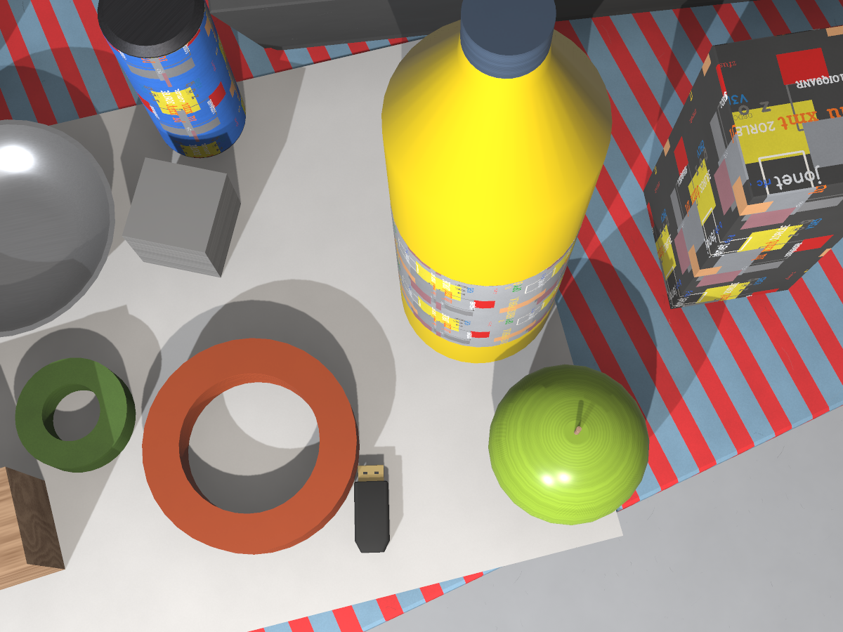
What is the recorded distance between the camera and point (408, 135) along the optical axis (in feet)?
1.38

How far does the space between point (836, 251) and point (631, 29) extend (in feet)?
0.60

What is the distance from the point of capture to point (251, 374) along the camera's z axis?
629 mm

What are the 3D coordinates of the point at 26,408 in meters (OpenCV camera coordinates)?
(-0.217, 0.051, 0.628)

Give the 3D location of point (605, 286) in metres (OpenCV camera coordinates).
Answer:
(0.106, -0.017, 0.662)

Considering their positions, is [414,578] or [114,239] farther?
[114,239]

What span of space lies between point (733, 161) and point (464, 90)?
0.553 feet

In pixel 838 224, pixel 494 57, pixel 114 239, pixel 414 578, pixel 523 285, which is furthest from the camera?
pixel 114 239

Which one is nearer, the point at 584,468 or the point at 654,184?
the point at 584,468

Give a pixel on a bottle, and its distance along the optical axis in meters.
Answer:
(490,173), 0.407 meters

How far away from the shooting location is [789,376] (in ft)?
2.12

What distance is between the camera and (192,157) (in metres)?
0.68

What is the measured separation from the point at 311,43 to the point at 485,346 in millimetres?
224

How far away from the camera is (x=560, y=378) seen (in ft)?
1.90

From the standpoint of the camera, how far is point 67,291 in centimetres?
65.2

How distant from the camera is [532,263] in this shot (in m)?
0.48

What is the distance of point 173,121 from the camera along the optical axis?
631mm

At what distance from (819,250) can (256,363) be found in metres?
0.30
